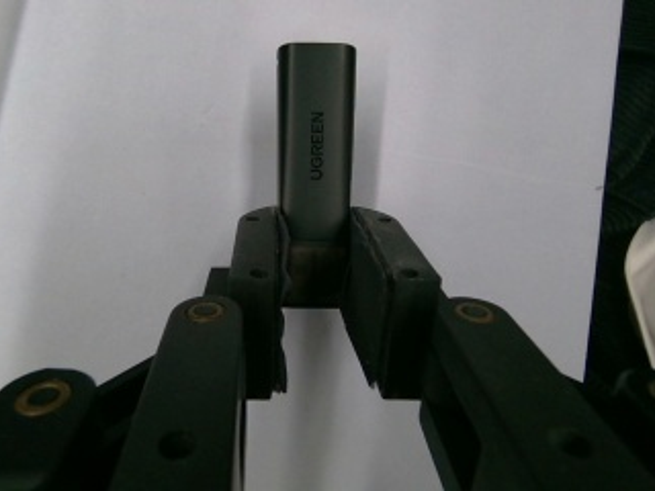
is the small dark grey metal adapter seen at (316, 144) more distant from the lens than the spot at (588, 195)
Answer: No.
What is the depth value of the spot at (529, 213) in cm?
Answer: 13.7 cm.
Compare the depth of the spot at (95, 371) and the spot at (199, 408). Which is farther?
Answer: The spot at (95, 371).
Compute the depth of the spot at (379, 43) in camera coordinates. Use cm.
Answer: 13.4 cm.
